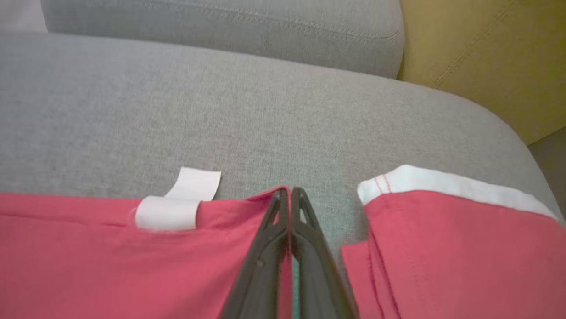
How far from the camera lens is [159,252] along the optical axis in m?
0.110

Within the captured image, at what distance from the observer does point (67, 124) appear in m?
0.146

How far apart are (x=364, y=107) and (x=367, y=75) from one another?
0.068 m

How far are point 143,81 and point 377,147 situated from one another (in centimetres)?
18.8

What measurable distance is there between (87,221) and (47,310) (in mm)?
42

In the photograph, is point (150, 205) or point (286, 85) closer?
point (150, 205)

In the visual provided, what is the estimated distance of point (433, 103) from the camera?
234 mm

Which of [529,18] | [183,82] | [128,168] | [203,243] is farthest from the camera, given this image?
[529,18]

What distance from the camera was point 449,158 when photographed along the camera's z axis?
0.624ft

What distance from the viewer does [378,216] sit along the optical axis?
0.389 feet

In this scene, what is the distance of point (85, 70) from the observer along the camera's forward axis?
0.177 m

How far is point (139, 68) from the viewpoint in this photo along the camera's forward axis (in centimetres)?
18.6

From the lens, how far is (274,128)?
17.0 centimetres

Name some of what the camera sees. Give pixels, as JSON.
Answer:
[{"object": "white tag", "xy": [169, 213]}]

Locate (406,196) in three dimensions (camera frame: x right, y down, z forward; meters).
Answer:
(0.066, 0.020, 0.117)

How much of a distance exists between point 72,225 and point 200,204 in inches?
2.58

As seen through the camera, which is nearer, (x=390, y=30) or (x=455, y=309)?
(x=455, y=309)

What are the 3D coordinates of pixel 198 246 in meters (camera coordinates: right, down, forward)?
(-0.044, 0.045, 0.114)
